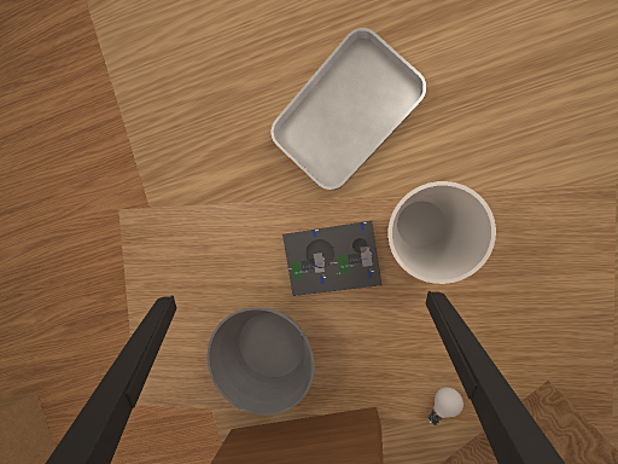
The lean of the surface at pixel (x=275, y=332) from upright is 90 degrees.
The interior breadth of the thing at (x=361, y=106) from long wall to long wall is 3.6 inches.
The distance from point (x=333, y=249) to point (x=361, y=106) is 5.9 inches.
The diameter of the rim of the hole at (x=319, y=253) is 1.2 inches.
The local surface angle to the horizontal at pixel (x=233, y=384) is 70 degrees.
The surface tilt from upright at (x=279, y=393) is 22 degrees.
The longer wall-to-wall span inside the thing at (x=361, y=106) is 5.4 inches.
